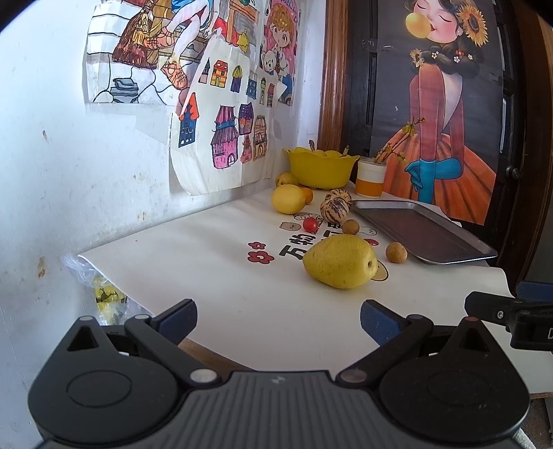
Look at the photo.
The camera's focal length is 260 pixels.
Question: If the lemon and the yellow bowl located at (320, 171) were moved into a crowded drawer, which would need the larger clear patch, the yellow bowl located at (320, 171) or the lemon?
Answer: The yellow bowl

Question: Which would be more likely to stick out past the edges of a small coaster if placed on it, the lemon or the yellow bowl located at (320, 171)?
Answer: The yellow bowl

